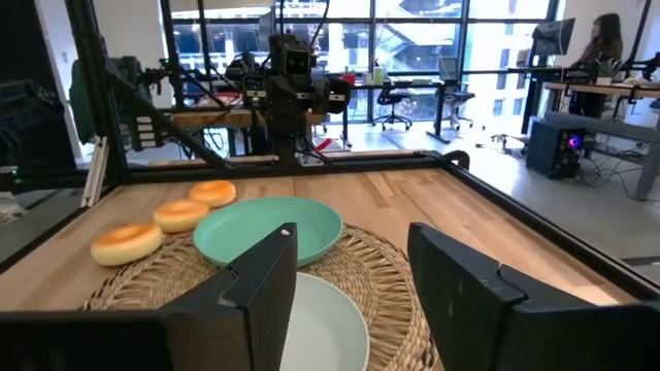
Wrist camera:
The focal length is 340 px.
What horizontal-and-vertical displacement aligns the gripper with the big donut at (134, 240), in millimetres? Answer: 256 millimetres to the left; 162 millimetres down
Which side of the fingers is the light-blue plate at (243, 222) on, and how far over, in millimetres? Answer: 138 millimetres to the left
